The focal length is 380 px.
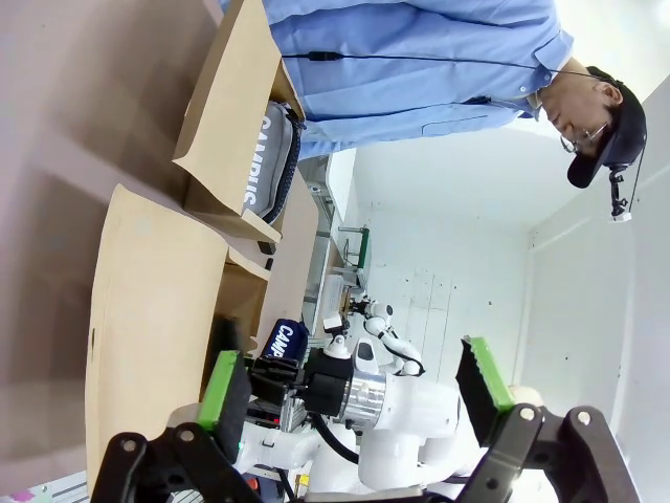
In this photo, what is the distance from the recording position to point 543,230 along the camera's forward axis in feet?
11.47

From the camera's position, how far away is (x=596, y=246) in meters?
2.57

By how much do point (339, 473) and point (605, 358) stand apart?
2365 millimetres

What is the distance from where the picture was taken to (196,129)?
0.30 meters

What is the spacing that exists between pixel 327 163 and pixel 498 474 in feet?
4.58

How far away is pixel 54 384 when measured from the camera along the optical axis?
273mm

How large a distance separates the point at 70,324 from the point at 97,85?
0.741 feet

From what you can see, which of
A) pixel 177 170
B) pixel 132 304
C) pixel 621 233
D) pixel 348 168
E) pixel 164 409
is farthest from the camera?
pixel 621 233

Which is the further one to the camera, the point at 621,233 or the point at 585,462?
the point at 621,233

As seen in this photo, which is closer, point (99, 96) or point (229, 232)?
point (99, 96)

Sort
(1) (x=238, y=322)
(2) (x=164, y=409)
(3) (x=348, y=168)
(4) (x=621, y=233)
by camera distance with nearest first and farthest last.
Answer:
1. (2) (x=164, y=409)
2. (1) (x=238, y=322)
3. (3) (x=348, y=168)
4. (4) (x=621, y=233)

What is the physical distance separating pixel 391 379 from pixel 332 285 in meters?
1.77

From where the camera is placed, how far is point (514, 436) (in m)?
0.08

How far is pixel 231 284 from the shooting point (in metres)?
0.62

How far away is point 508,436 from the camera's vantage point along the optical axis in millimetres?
80

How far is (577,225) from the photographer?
2899 mm

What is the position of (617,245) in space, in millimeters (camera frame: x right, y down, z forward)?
(2116, -86, 2296)

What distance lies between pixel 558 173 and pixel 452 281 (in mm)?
1459

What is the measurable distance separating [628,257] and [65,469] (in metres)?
3.03

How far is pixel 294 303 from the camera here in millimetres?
1124

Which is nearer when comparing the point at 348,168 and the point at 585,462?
the point at 585,462

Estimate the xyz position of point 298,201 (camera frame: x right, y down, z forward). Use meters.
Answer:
(-0.097, -0.149, 1.014)

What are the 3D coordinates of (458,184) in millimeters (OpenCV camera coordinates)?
(1090, -640, 3210)
